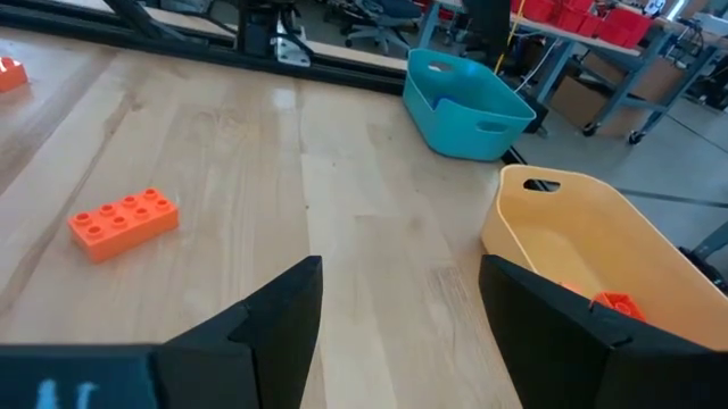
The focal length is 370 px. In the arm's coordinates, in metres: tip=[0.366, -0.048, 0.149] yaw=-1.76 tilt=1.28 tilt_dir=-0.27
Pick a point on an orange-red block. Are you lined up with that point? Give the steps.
Orange-red block: pixel (112, 227)
Where the gripper would land if it went straight down: below the image
Gap right in the image: about -0.163 m
Gap up in the image: about 0.116 m
Image right, in the arm's axes = (cos(yaw), sin(yaw)) = (cos(-1.76), sin(-1.76)) = (-0.188, -0.982)
Image up, in the arm's axes = (-sin(yaw), cos(yaw)) = (0.982, -0.188)
Move = gap right * image right + gap up * image up = -0.163 * (-0.188, -0.982) + 0.116 * (0.982, -0.188) = (0.145, 0.138) m
Goal = tip + move = (0.366, -0.048) + (0.145, 0.138) = (0.511, 0.090) m
Length of the move = sqrt(0.145^2 + 0.138^2) = 0.200 m
Lined up (within 0.02 m)? 0.200 >= 0.02, so no
